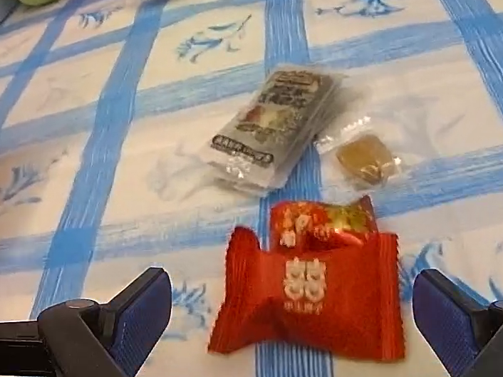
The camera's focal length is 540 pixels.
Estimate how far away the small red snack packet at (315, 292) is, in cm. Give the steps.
Actual size ~ 6.1 cm
Opposite edges: (226, 288), (398, 297)
Size in the image = sqrt((398 - 226)**2 + (297 - 288)**2) = 172 px
Depth = focal length * actual size / size in the image = 540 * 6.1 / 172 = 19.2 cm
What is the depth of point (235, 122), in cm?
26.8
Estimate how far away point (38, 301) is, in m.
0.235
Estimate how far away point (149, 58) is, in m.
0.376
